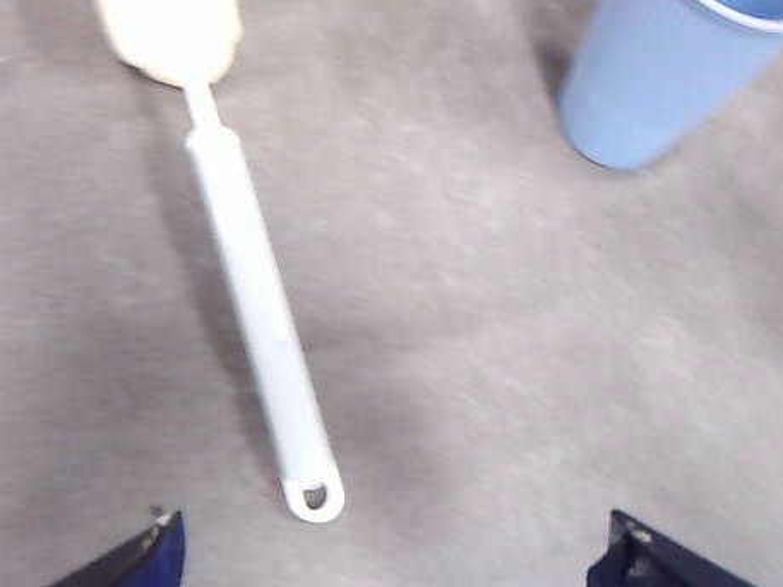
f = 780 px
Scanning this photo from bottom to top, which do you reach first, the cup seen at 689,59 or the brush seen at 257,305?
the brush
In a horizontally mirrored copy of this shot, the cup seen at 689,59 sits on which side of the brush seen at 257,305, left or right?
left
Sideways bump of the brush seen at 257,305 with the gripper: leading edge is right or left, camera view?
left
